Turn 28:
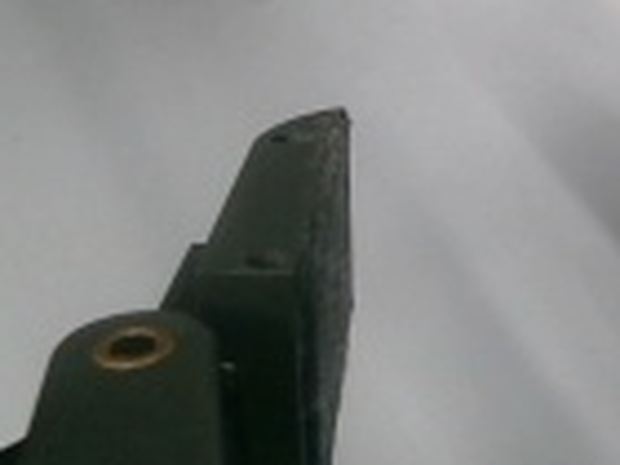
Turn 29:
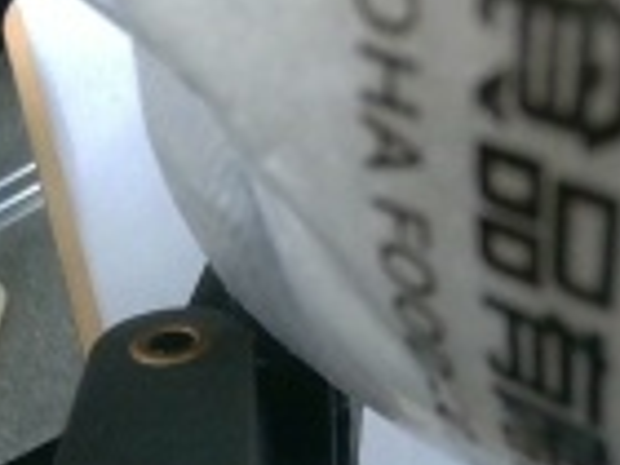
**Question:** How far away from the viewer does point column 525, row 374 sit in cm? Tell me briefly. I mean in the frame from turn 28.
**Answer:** 16.8 cm, roughly.

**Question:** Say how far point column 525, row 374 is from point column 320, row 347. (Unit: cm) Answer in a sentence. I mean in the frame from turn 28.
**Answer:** My estimate is 9.6 cm.

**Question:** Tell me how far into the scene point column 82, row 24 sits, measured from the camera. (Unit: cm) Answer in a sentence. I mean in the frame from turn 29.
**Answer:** I'd estimate 32.0 cm.

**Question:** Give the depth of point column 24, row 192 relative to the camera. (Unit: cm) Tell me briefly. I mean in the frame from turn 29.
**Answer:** 129.5 cm.

